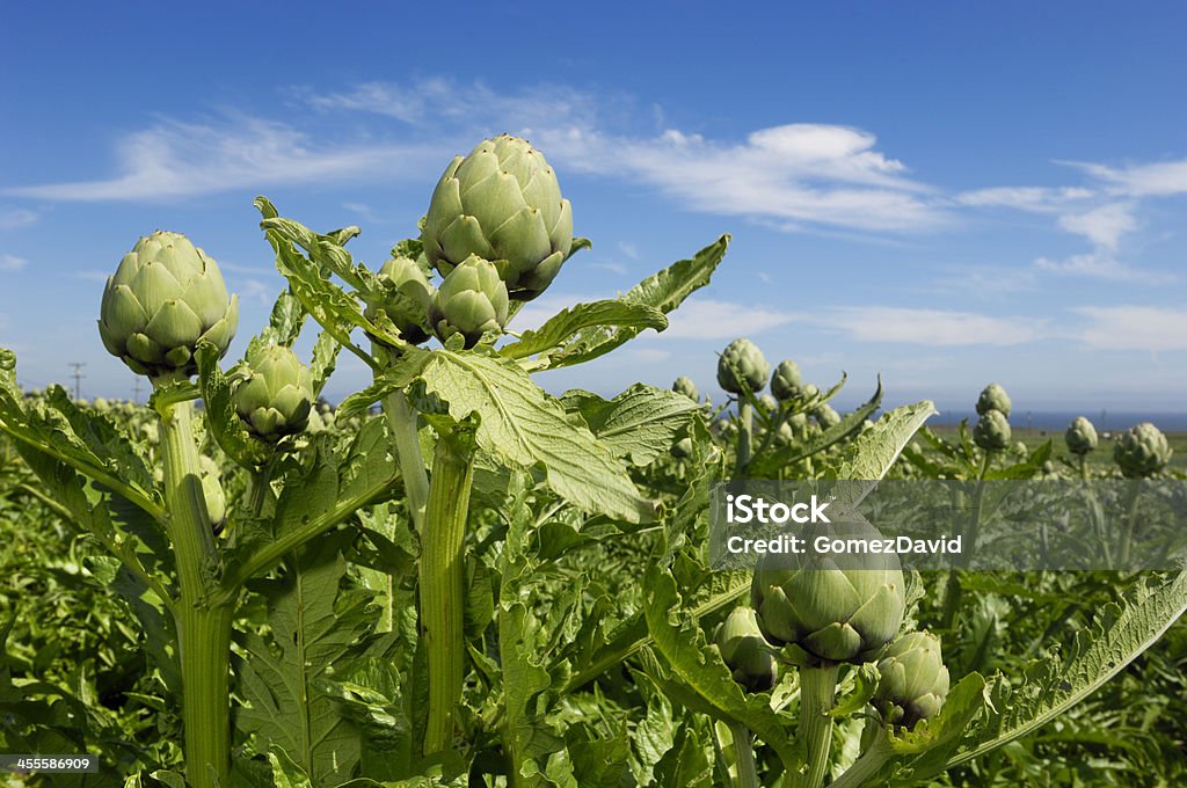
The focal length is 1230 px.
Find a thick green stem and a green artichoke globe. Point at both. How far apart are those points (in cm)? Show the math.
Thick green stem: at (444, 585), depth ≈ 80.1 cm
Green artichoke globe: at (501, 216), depth ≈ 80.6 cm
Difference in the image plane ≈ 24.4 cm
Depth difference = 80.6 - 80.1 = 0.5 cm
Total distance = sqrt(difference in the image plane^2 + depth difference^2) = sqrt(24.4^2 + 0.5^2) = 24.4 cm
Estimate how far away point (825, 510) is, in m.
0.86
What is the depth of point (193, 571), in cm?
91.9
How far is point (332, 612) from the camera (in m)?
0.97
